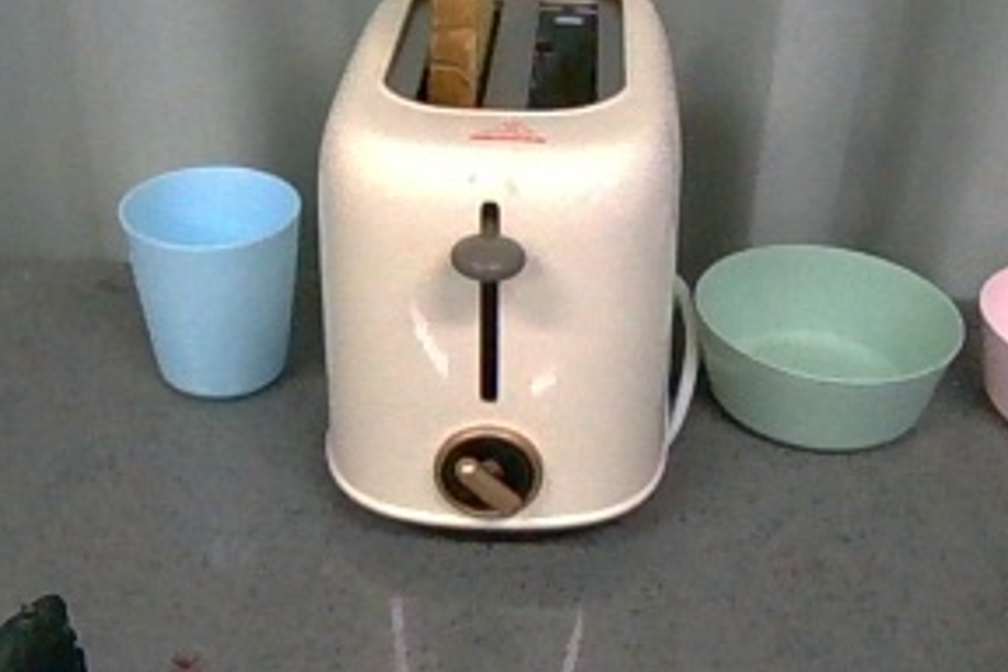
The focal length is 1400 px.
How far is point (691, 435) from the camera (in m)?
0.62
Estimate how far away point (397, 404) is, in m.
0.50
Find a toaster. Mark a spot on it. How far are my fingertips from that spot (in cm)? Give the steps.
Where the fingertips would meet: pixel (650, 650), depth ≈ 10.2 cm
Toaster: pixel (502, 299), depth ≈ 47.1 cm
Forward = object depth - fingertip depth = 47.1 - 10.2 = 36.9 cm
Right of the fingertips ≈ -1.7 cm
Down from the fingertips ≈ -4.1 cm
Total distance = sqrt(forward^2 + right^2 + down^2) = sqrt(36.9^2 + (-1.7)^2 + (-4.1)^2) = 37.2 cm
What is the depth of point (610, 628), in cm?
51.2
